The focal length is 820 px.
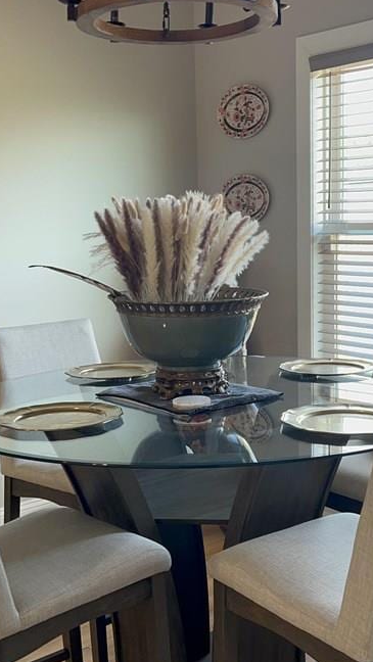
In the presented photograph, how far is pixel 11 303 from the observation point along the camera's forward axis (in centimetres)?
358

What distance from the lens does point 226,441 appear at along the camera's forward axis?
5.78 feet

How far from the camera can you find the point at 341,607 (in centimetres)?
153

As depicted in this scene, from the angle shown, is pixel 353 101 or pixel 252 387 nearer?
pixel 252 387

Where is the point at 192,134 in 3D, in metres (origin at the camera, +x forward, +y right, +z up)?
(4.16, 0.03, 0.98)

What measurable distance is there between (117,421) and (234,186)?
222 cm

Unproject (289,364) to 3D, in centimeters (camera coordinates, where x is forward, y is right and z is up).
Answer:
(256, 32, -10)

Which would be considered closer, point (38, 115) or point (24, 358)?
point (24, 358)

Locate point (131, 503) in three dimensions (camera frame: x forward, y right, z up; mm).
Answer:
(1982, -134, -417)

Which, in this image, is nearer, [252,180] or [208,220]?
[208,220]

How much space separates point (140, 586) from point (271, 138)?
8.11 ft

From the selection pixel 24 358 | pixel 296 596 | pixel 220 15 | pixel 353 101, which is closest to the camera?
pixel 296 596

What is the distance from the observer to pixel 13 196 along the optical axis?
11.6 feet

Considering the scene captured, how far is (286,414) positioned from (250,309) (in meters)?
0.31

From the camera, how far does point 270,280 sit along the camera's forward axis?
12.7 feet

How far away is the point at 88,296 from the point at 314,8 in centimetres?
158

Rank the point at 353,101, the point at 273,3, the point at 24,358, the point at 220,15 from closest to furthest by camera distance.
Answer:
the point at 273,3, the point at 24,358, the point at 353,101, the point at 220,15

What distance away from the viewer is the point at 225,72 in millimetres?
3977

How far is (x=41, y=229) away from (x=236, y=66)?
1206 millimetres

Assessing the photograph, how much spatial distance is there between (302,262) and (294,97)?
0.71 meters

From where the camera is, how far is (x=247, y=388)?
88.6 inches

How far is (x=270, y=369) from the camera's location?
102 inches

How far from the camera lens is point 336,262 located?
3587mm
